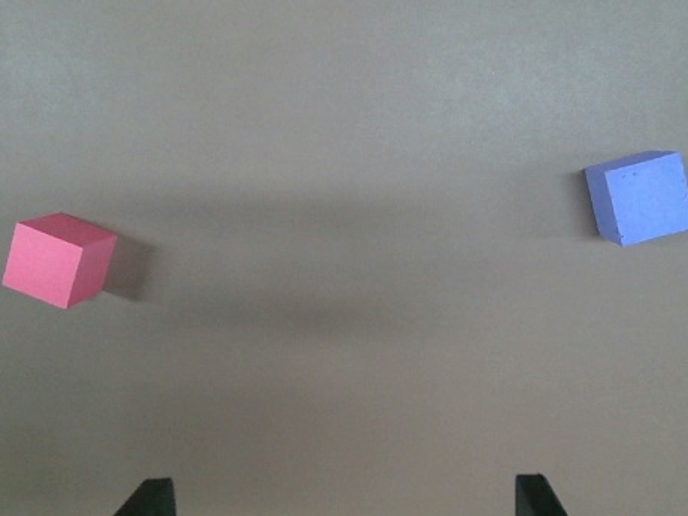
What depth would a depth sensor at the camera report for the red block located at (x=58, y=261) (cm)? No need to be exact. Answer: 51
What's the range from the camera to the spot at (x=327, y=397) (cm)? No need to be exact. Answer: 56
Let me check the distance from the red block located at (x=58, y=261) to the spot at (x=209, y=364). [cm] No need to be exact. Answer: 16
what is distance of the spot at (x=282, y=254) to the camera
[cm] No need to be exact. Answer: 54
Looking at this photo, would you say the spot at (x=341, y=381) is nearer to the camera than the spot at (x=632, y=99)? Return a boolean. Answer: False
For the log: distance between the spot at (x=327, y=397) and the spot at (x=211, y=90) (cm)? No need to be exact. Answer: 30
